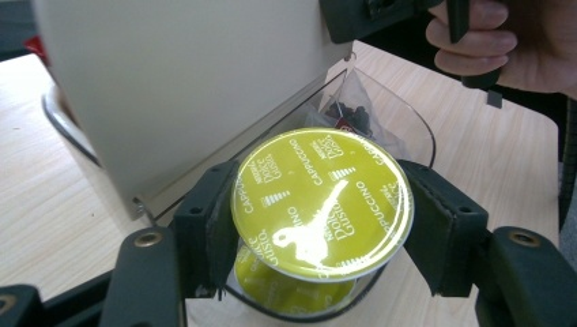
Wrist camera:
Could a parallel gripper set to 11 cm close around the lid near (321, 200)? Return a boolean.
True
